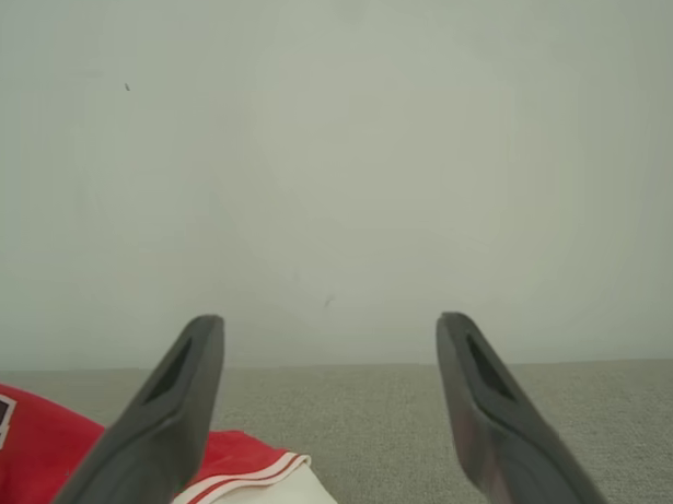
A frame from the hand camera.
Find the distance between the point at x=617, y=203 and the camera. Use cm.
49.2 cm
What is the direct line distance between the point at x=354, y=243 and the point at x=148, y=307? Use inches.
9.4 in
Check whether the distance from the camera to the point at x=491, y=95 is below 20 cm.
no
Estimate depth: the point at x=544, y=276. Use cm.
52.2 cm
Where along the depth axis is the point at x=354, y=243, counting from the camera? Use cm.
54.0 cm
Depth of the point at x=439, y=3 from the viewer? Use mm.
469 mm
